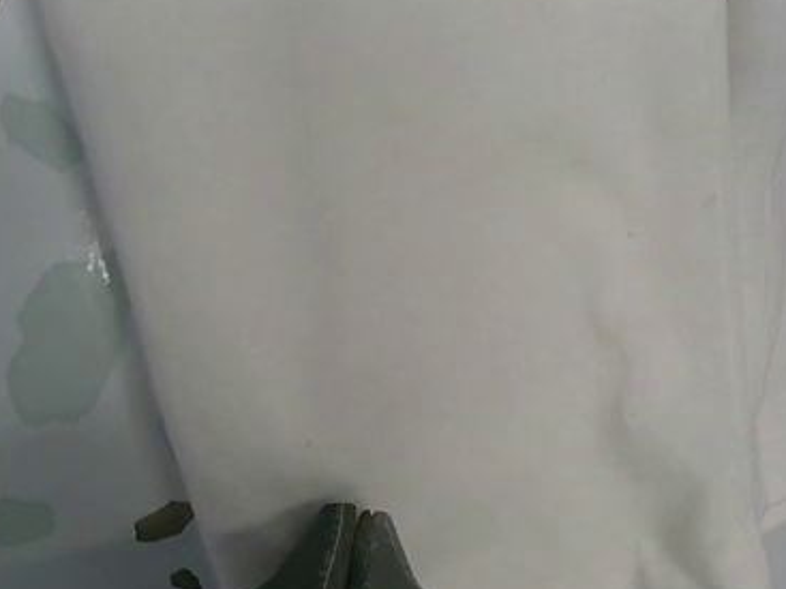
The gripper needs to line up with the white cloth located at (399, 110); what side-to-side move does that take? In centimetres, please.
right by 0.8

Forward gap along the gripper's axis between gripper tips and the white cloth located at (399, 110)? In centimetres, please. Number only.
4.1

